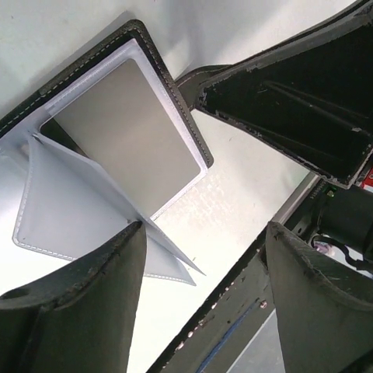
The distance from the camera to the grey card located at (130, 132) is 17 cm.
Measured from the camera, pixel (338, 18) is 12 cm away.
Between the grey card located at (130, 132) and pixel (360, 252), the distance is 26 cm.
